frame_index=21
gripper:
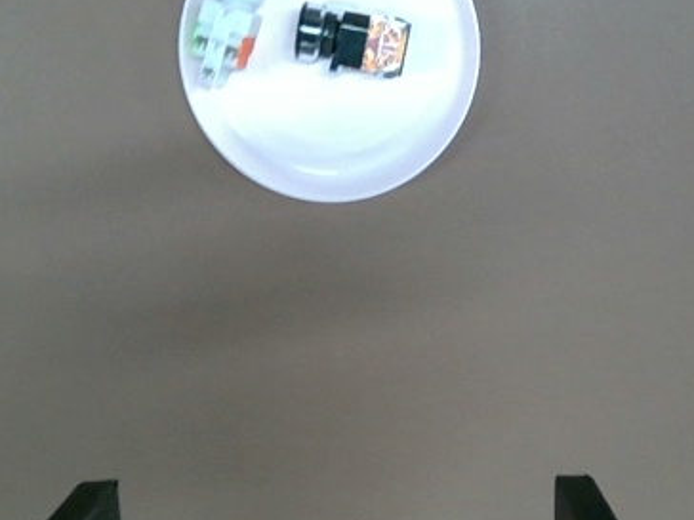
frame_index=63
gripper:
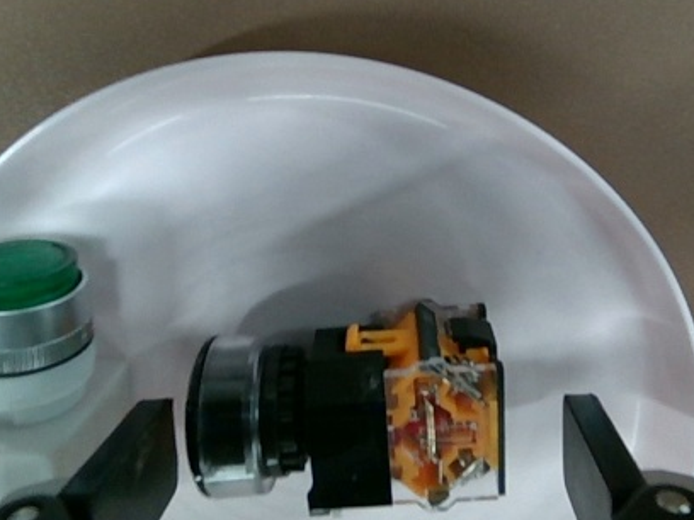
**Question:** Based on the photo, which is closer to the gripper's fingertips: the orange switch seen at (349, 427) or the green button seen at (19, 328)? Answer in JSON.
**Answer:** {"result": "orange switch"}

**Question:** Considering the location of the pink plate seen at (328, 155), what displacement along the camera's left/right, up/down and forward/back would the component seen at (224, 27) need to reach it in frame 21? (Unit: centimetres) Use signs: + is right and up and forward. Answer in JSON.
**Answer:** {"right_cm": 5.8, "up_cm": -7.0, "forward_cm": 5.2}

